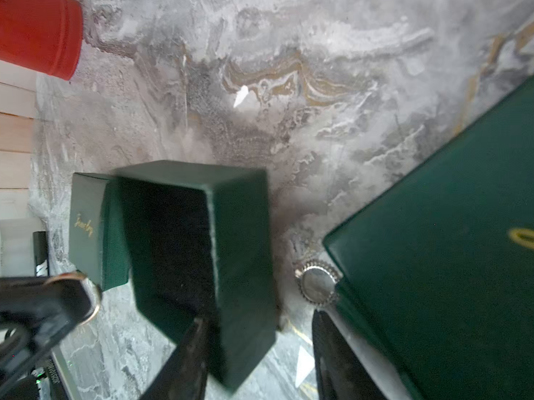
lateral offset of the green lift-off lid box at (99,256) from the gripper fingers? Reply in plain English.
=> From here, 135 mm left.
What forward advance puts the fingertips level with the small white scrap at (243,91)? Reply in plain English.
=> I'd say 83 mm.
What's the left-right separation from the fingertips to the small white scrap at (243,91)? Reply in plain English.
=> My estimate is 13 mm left.
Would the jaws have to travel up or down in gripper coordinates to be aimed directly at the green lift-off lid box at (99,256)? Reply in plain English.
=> It's down in the gripper's frame.
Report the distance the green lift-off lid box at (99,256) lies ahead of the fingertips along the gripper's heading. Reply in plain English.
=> The green lift-off lid box at (99,256): 89 mm.
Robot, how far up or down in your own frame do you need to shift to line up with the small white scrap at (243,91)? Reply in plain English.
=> Estimate: 73 mm up.
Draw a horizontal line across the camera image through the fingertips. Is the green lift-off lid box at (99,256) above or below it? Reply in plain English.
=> The green lift-off lid box at (99,256) appears above the fingertips in the camera image.
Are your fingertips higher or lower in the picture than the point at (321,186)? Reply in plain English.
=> The fingertips are lower in the picture.
